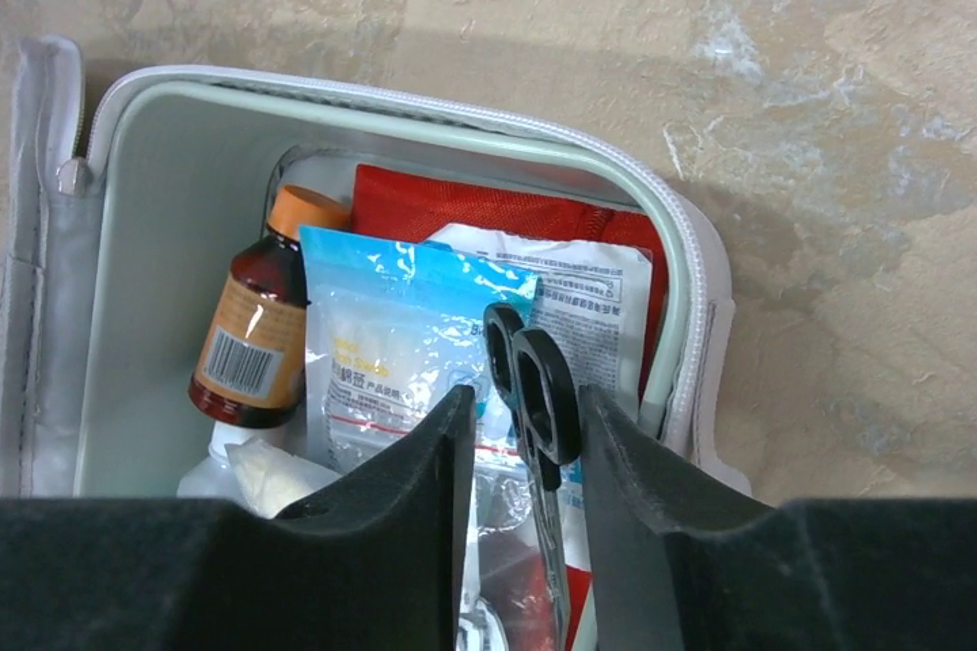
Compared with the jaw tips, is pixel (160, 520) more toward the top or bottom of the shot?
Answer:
bottom
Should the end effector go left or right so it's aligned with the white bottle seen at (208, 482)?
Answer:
left
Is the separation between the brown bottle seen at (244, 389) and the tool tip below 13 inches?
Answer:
yes
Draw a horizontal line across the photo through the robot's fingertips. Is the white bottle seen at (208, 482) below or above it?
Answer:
below
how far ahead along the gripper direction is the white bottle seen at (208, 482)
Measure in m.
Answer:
around 0.027 meters
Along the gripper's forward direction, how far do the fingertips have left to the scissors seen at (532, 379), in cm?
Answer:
around 0.9 centimeters
